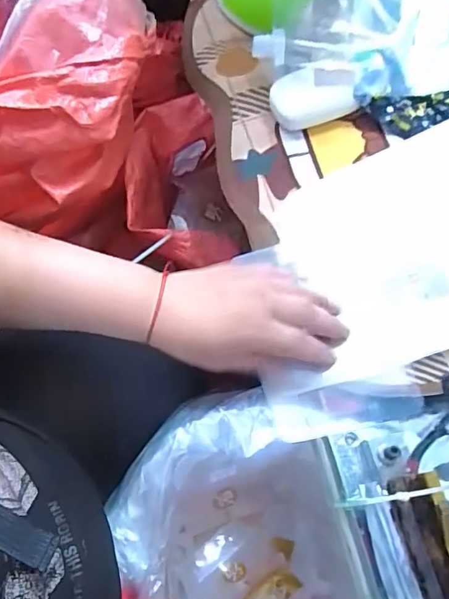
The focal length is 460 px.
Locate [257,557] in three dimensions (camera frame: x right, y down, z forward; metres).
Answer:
(0.044, 0.342, 0.574)

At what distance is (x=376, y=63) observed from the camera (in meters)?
0.526

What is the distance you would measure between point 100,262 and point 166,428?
25.2 centimetres

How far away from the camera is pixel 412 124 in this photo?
0.535 meters

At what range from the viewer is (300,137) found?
526mm

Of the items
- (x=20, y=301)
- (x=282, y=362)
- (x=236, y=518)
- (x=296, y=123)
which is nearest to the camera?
(x=20, y=301)

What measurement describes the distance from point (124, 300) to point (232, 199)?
0.197 m

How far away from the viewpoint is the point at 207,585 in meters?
0.572

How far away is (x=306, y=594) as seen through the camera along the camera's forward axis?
591mm

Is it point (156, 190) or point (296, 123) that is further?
point (156, 190)

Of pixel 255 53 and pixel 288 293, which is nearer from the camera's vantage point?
pixel 288 293

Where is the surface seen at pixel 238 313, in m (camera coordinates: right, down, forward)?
(0.008, 0.014, 0.378)

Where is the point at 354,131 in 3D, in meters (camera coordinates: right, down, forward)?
(0.120, -0.157, 0.532)

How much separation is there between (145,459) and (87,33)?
0.435 m

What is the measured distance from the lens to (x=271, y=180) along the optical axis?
1.616 ft

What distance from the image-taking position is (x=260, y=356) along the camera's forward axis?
391 millimetres

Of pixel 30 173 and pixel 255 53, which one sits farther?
pixel 255 53

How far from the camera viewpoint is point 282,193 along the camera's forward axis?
0.491 meters

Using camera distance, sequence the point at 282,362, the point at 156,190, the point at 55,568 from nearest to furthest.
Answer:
1. the point at 55,568
2. the point at 282,362
3. the point at 156,190

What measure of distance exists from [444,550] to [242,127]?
42.3 centimetres

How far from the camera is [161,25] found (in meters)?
0.823

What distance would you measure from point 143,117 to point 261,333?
14.91 inches

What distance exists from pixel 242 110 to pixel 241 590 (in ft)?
1.877
